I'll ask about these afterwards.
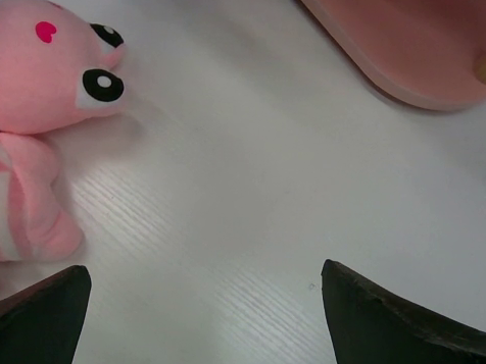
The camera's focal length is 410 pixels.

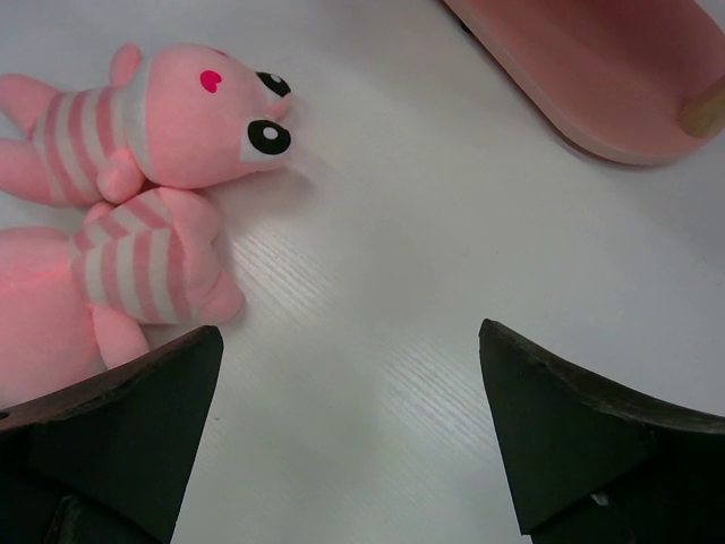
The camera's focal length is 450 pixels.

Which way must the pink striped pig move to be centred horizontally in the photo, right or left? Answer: right
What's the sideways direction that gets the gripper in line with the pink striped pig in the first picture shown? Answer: left
